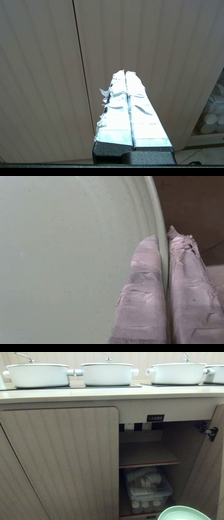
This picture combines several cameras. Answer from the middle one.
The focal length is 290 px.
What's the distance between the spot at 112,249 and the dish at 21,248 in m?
0.065

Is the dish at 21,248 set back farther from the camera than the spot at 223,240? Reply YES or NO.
NO

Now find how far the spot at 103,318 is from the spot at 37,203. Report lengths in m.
0.080

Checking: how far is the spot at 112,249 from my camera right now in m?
0.165

